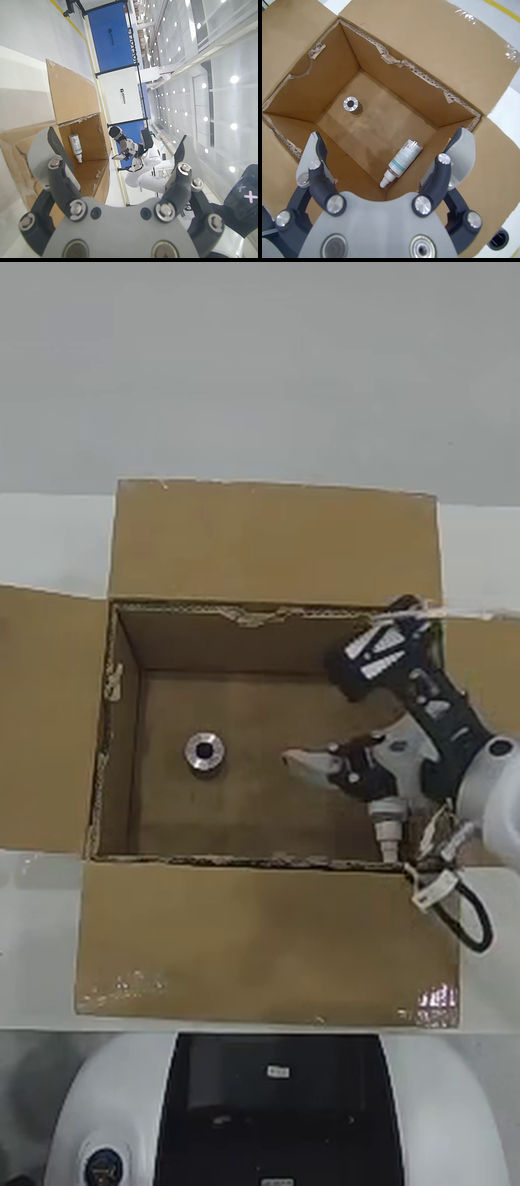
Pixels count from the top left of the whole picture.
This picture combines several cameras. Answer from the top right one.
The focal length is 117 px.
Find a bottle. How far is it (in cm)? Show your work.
Pixel: (405, 156)
Endpoints: (381, 187), (417, 142)
Apparent size = sqrt((417 - 381)^2 + (187 - 142)^2) = 58 px
True size ≈ 14.7 cm
Distance from the camera = focal length * true size / apparent size = 117 * 14.7 / 58 = 29.7 cm
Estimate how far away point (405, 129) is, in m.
0.314
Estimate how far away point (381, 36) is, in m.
0.187
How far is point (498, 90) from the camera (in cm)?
15.0
